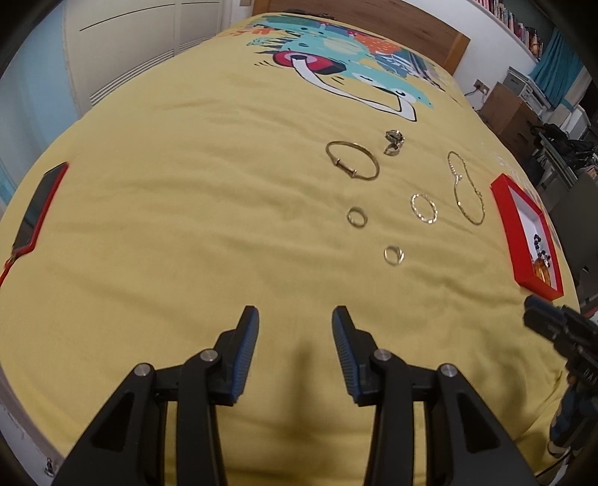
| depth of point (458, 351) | 6.5 in |
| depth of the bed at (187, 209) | 7.2 in |
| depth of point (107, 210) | 6.8 in |
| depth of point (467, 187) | 11.0 in |
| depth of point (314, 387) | 5.5 in |
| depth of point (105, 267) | 5.8 in |
